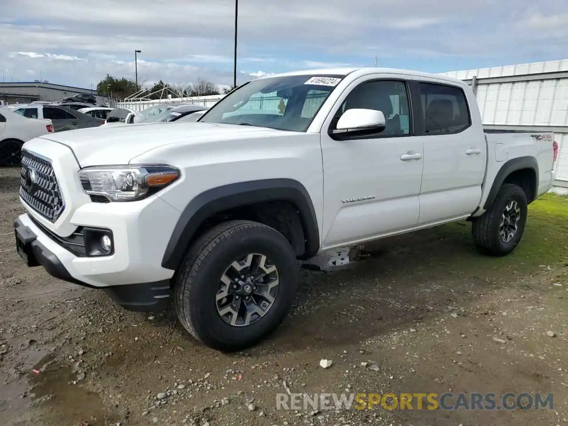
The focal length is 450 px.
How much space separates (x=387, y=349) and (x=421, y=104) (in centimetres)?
221

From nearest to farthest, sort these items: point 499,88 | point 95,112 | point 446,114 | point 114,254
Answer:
point 114,254
point 446,114
point 499,88
point 95,112

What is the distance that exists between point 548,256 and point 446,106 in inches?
93.4

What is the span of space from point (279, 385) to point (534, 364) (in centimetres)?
174

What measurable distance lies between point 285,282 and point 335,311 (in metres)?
0.80

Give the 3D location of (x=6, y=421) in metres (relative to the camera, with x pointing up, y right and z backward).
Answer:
(-1.09, -1.45, -2.37)

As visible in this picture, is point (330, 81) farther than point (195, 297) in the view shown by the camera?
Yes

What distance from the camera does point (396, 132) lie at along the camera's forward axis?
383cm

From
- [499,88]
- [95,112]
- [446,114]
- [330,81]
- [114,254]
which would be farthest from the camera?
[95,112]

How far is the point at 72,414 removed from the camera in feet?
8.00

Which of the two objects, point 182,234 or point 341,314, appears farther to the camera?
point 341,314

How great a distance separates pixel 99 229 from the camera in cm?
252

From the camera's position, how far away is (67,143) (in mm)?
2836

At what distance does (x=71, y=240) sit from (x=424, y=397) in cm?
227

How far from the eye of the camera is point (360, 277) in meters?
4.55

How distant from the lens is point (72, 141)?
2.84 metres

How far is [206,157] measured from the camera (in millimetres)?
2736

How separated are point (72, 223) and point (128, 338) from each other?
104 centimetres

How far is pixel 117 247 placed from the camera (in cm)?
247

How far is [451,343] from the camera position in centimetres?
327

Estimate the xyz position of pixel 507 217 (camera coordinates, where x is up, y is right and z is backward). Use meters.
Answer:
(-0.05, 2.55, -5.18)

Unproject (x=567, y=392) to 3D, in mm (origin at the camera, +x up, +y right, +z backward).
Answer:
(-1083, 1705, -2732)

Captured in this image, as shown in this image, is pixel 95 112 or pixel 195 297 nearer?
pixel 195 297
